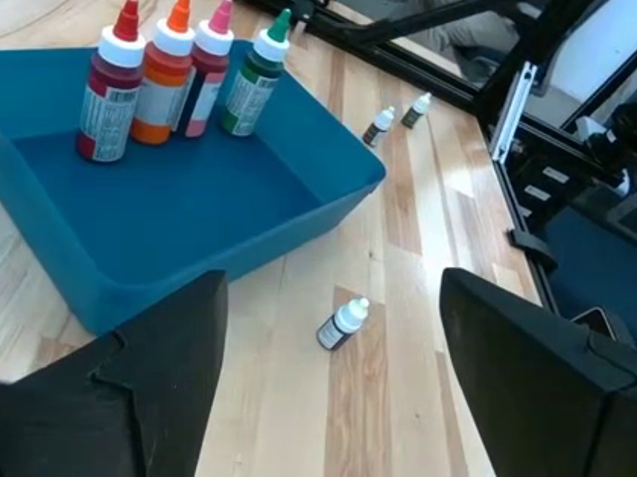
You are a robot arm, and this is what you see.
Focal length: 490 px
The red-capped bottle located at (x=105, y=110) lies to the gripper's left.
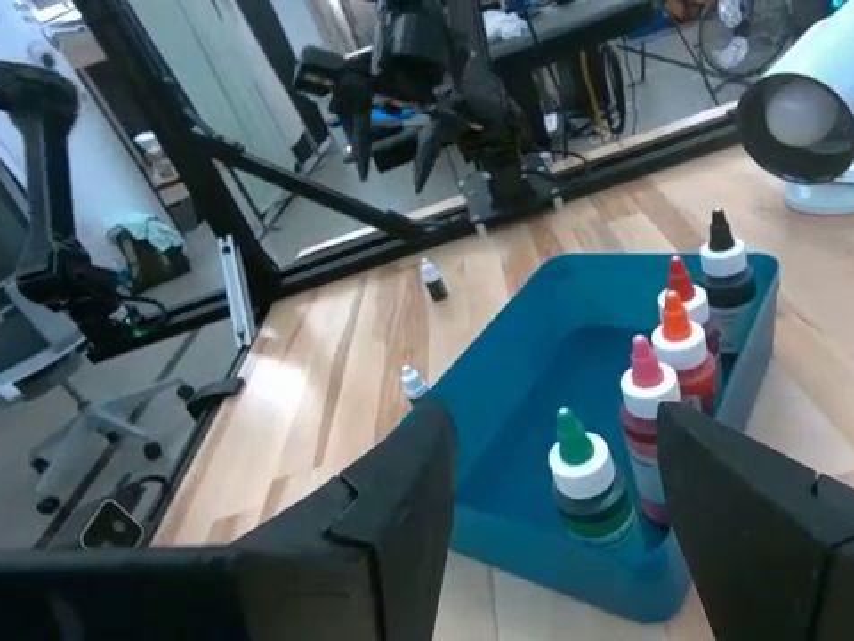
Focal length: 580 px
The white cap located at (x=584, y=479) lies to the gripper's right.
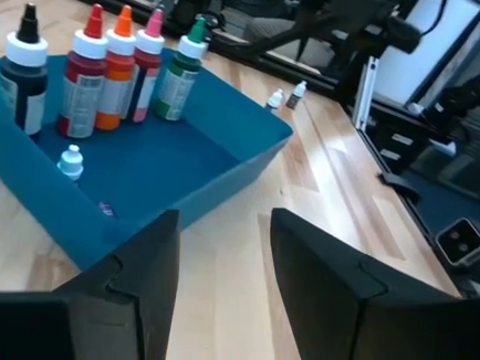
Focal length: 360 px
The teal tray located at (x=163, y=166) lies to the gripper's left.
